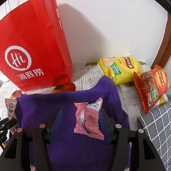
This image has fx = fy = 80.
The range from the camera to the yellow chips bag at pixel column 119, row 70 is 9.0 inches.
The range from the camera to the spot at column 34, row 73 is 7.6 inches.
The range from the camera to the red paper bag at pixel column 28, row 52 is 5.3 inches.
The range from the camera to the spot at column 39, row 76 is 8.2 inches.
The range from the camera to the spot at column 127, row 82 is 9.7 inches.
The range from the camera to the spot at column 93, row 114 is 6.1 inches.
